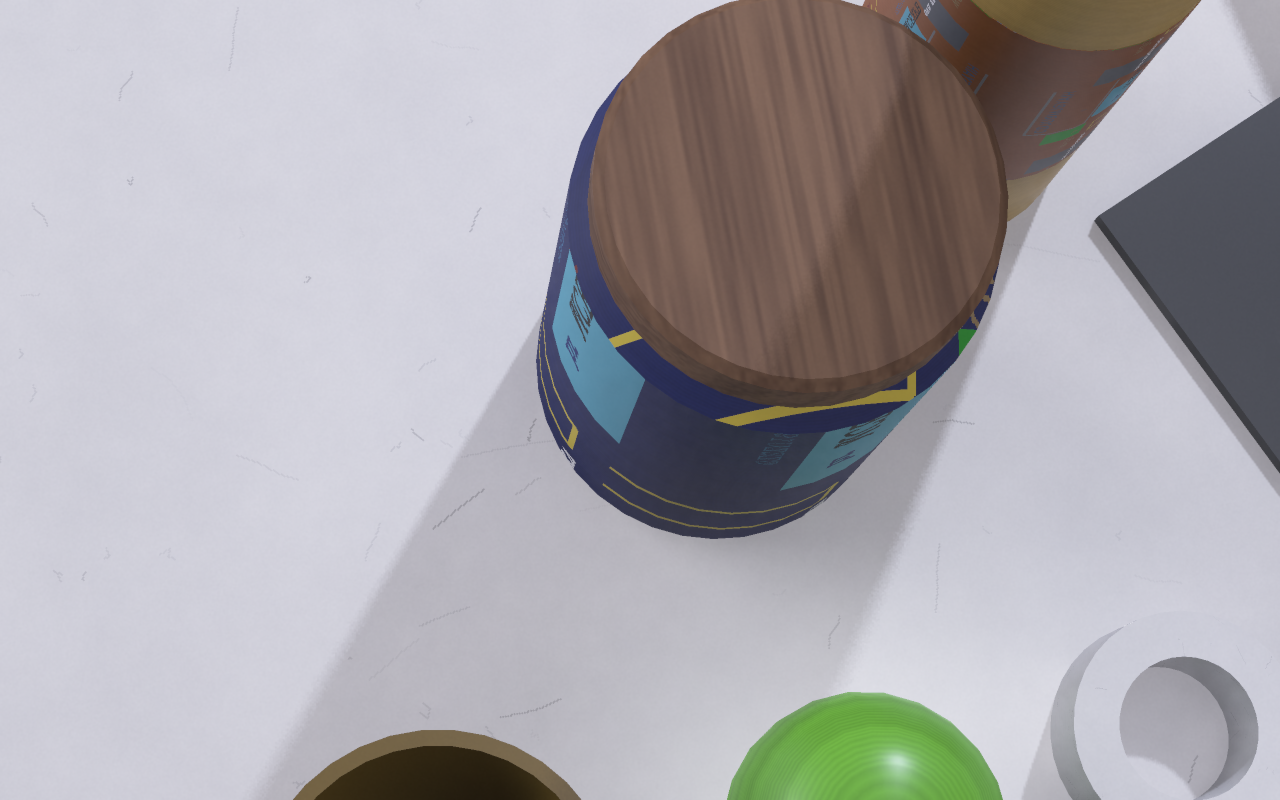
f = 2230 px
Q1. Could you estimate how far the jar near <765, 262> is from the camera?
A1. 394 mm

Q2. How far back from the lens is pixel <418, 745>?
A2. 415 mm

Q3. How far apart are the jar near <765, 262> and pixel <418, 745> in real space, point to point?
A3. 111 mm

